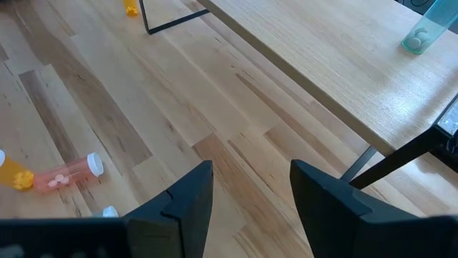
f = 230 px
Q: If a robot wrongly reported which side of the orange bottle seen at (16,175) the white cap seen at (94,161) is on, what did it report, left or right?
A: left
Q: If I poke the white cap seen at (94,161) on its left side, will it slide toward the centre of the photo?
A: yes
